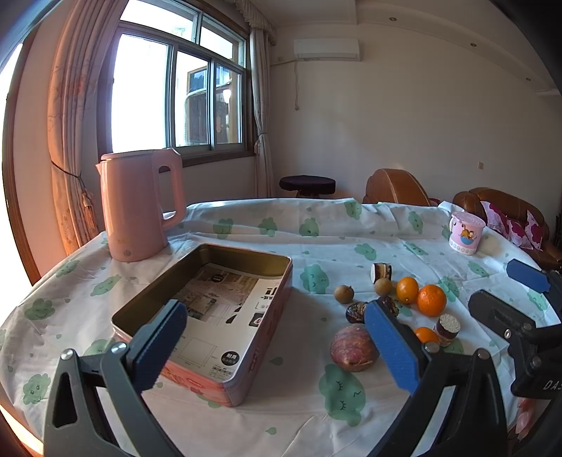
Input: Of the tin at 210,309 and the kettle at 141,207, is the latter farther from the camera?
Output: yep
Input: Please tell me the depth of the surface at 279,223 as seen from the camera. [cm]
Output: 47.3
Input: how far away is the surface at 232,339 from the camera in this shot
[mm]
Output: 214
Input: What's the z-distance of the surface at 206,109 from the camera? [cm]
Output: 157.7
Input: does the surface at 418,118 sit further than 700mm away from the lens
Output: yep
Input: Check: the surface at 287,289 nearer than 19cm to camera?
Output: nope
